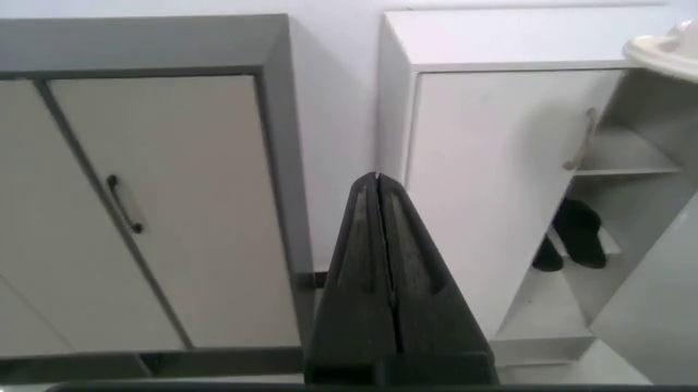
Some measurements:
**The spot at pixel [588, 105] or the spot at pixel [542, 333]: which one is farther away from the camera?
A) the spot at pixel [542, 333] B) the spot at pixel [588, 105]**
A) the spot at pixel [542, 333]

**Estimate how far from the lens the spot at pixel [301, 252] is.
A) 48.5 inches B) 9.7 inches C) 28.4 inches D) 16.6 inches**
C) 28.4 inches

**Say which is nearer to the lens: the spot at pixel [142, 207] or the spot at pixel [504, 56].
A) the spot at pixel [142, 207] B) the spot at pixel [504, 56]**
B) the spot at pixel [504, 56]

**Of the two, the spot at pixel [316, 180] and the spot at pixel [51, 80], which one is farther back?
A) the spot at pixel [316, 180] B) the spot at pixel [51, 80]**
A) the spot at pixel [316, 180]

